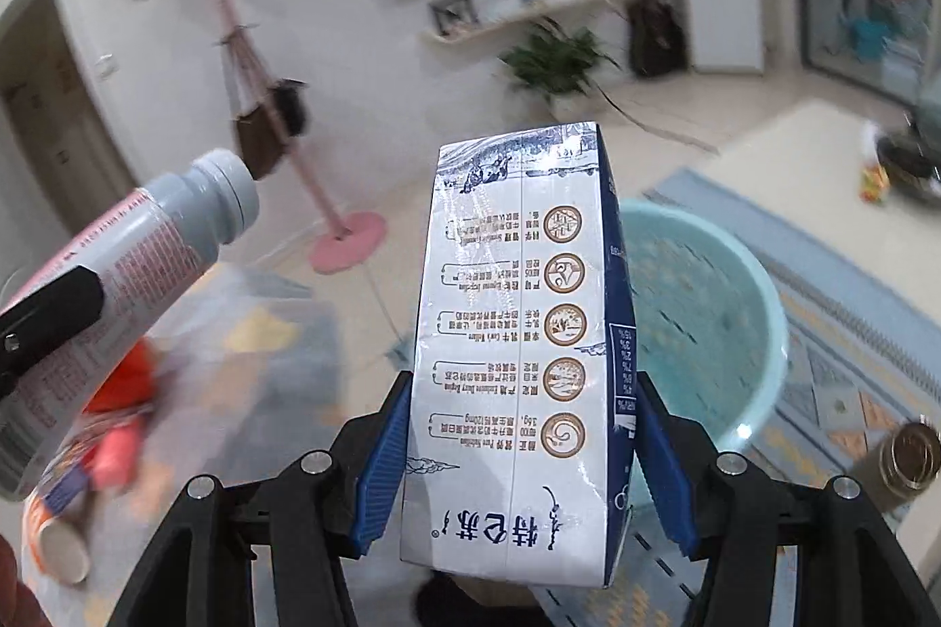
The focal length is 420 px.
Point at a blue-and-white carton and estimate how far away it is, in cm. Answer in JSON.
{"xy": [521, 356], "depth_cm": 9.0}
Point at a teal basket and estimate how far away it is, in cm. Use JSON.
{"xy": [718, 329], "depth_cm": 33.9}
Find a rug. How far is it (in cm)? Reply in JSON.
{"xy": [867, 315], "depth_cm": 47.4}
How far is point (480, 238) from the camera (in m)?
0.103
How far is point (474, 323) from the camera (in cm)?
9.5
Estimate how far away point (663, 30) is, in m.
2.062
